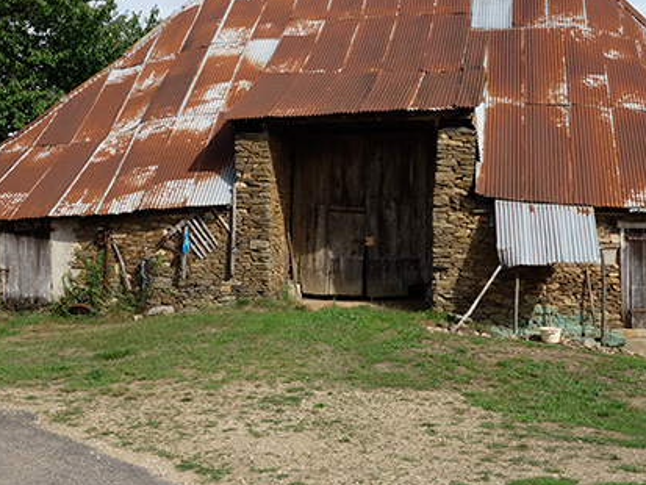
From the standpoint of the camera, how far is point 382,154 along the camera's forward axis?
18739 mm

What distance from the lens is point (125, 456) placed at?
27.6ft

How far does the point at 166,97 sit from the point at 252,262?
592 centimetres

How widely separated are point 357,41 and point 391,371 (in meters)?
10.4

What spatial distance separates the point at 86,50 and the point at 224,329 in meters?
15.4

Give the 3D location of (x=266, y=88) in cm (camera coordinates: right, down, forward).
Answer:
(-127, -348, 1847)

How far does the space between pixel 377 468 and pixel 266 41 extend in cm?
1515

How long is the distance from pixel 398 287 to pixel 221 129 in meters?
5.49

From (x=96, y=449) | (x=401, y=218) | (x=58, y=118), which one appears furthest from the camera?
(x=58, y=118)

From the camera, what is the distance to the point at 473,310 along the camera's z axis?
1599 centimetres

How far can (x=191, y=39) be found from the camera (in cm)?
2242

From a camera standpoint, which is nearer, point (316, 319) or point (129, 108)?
point (316, 319)

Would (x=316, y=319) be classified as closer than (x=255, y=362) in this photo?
No

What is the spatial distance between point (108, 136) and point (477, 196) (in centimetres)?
991

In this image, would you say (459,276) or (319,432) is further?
(459,276)

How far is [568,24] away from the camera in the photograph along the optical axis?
19.4 m

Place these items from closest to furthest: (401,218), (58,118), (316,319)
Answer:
(316,319) → (401,218) → (58,118)

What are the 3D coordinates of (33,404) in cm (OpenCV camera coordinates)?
(-361, 202, 1058)

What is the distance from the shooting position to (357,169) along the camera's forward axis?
745 inches

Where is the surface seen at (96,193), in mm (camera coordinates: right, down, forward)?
(-5192, -1140, 19096)

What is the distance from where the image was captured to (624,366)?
1331 cm

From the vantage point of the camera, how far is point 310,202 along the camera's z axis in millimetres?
19144

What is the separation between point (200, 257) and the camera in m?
17.9
